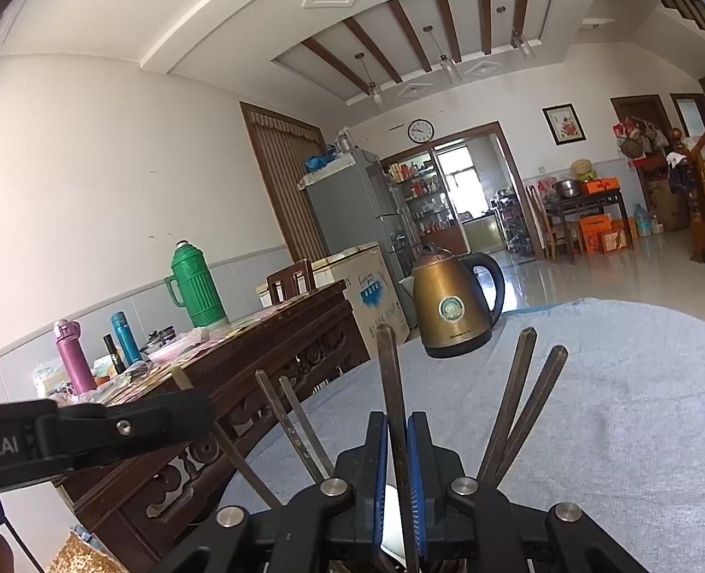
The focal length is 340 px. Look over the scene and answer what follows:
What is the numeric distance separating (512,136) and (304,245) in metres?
3.30

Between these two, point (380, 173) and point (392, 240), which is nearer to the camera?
point (392, 240)

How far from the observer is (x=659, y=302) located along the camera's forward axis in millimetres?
1569

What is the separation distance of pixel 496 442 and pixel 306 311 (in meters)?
0.83

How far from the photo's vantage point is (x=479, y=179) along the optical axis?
179.75 inches

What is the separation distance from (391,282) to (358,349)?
1887mm

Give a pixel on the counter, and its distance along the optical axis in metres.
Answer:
(632, 440), 0.238 metres

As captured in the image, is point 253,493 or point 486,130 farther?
point 486,130

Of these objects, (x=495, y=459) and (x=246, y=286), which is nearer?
(x=495, y=459)

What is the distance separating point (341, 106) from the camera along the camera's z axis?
396.4 centimetres

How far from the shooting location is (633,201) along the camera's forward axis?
3.42 meters

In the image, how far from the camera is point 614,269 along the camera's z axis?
2.56 m

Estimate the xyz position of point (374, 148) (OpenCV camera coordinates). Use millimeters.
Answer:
(284, -2076, 4755)

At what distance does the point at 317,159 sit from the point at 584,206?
318.1 cm

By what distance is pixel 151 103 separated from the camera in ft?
5.75

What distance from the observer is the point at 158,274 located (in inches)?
64.03

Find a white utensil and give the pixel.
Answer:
(394, 527)

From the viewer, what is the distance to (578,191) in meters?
3.24

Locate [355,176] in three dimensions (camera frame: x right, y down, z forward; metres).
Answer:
(0.011, -1.055, 3.114)

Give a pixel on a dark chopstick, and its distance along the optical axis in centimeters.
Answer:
[391,380], 11.6 centimeters
